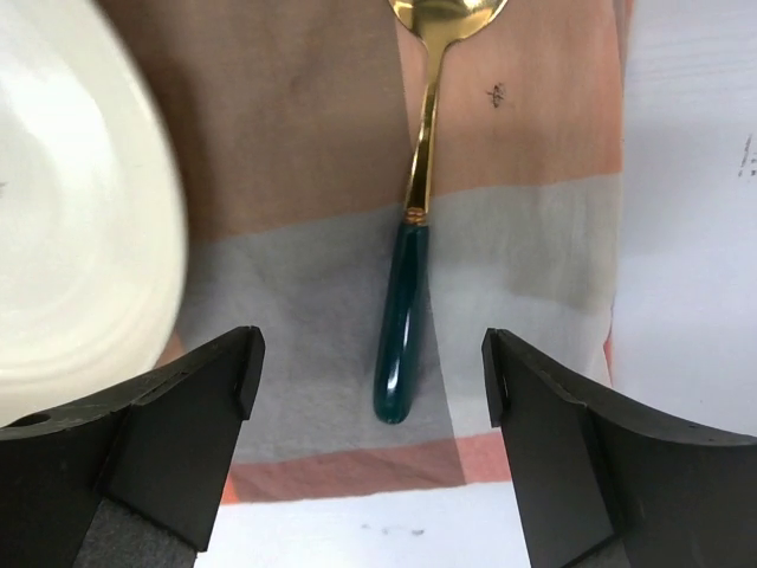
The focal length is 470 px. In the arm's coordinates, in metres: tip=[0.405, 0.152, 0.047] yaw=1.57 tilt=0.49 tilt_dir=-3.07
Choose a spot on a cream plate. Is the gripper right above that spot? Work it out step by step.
Cream plate: pixel (92, 227)
Where the gripper would land: (376, 305)
Gap right in the image ~ -0.098 m
Gap up in the image ~ 0.032 m
Image right, in the arm's axes = (cos(yaw), sin(yaw)) = (cos(1.57), sin(1.57)) = (0.001, 1.000)
Image up, in the arm's axes = (-sin(yaw), cos(yaw)) = (-1.000, 0.001)
Move = gap right * image right + gap up * image up = -0.098 * (0.001, 1.000) + 0.032 * (-1.000, 0.001) = (-0.032, -0.098) m
New position = tip + move = (0.405, 0.152) + (-0.032, -0.098) = (0.373, 0.054) m
Distance to move = sqrt((-0.032)**2 + (-0.098)**2) = 0.103 m
Lined up (within 0.02 m)? 0.103 >= 0.02, so no
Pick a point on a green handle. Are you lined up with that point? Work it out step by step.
Green handle: pixel (403, 308)
Where the gripper would land: (376, 305)
Gap right in the image ~ 0.011 m
Gap up in the image ~ 0.002 m
Image right, in the arm's axes = (cos(yaw), sin(yaw)) = (cos(1.57), sin(1.57)) = (0.001, 1.000)
Image up, in the arm's axes = (-sin(yaw), cos(yaw)) = (-1.000, 0.001)
Move = gap right * image right + gap up * image up = 0.011 * (0.001, 1.000) + 0.002 * (-1.000, 0.001) = (-0.002, 0.011) m
New position = tip + move = (0.405, 0.152) + (-0.002, 0.011) = (0.403, 0.163) m
Distance to move = sqrt((-0.002)**2 + 0.011**2) = 0.011 m
Lined up (within 0.02 m)? 0.011 < 0.02, so yes
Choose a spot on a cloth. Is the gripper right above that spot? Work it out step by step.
Cloth: pixel (288, 97)
Where the gripper would land: (376, 305)
Gap right in the image ~ -0.026 m
Gap up in the image ~ 0.073 m
Image right, in the arm's axes = (cos(yaw), sin(yaw)) = (cos(1.57), sin(1.57)) = (0.001, 1.000)
Image up, in the arm's axes = (-sin(yaw), cos(yaw)) = (-1.000, 0.001)
Move = gap right * image right + gap up * image up = -0.026 * (0.001, 1.000) + 0.073 * (-1.000, 0.001) = (-0.073, -0.026) m
New position = tip + move = (0.405, 0.152) + (-0.073, -0.026) = (0.332, 0.126) m
Distance to move = sqrt((-0.073)**2 + (-0.026)**2) = 0.077 m
Lined up (within 0.02 m)? 0.077 >= 0.02, so no
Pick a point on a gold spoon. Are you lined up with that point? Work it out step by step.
Gold spoon: pixel (442, 23)
Where the gripper would land: (376, 305)
Gap right in the image ~ 0.021 m
Gap up in the image ~ 0.093 m
Image right, in the arm's axes = (cos(yaw), sin(yaw)) = (cos(1.57), sin(1.57)) = (0.001, 1.000)
Image up, in the arm's axes = (-sin(yaw), cos(yaw)) = (-1.000, 0.001)
Move = gap right * image right + gap up * image up = 0.021 * (0.001, 1.000) + 0.093 * (-1.000, 0.001) = (-0.093, 0.021) m
New position = tip + move = (0.405, 0.152) + (-0.093, 0.021) = (0.312, 0.173) m
Distance to move = sqrt((-0.093)**2 + 0.021**2) = 0.095 m
Lined up (within 0.02 m)? 0.095 >= 0.02, so no
